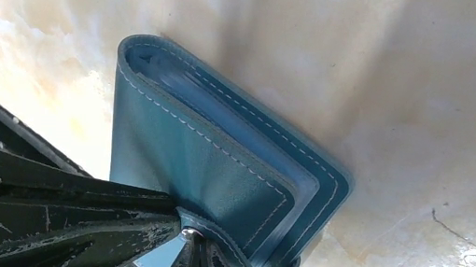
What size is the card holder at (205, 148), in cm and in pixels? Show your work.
Actual size: about 7.9 cm
Edges: (115, 86), (311, 238)
Size in the image = sqrt((311 - 115)^2 + (238 - 86)^2) = 248 px
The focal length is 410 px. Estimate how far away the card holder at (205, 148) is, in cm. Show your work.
Depth = focal length * actual size / size in the image = 410 * 7.9 / 248 = 13.1 cm
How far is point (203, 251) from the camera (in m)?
0.128
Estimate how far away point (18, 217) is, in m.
0.098
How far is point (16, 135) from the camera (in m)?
0.263
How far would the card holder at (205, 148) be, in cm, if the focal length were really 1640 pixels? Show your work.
Depth = focal length * actual size / size in the image = 1640 * 7.9 / 248 = 52.2 cm
